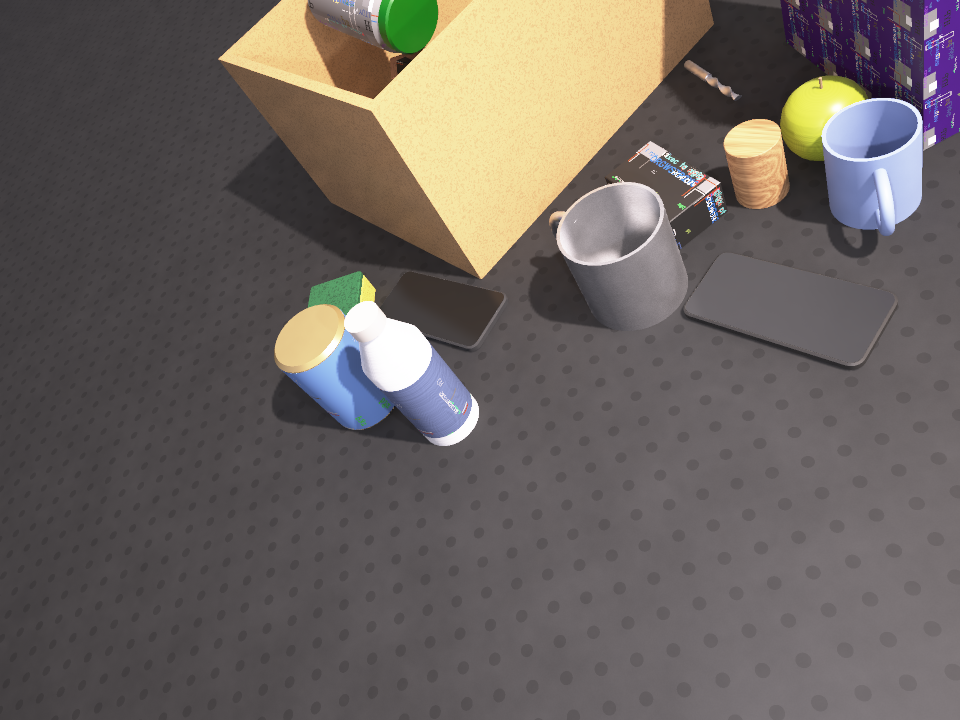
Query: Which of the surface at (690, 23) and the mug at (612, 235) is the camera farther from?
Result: The surface at (690, 23), I'd say.
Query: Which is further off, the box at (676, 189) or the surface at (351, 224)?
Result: The surface at (351, 224) is more distant.
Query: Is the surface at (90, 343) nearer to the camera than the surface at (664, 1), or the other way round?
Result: The surface at (664, 1) is in front.
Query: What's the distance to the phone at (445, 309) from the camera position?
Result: About 0.780 metres.
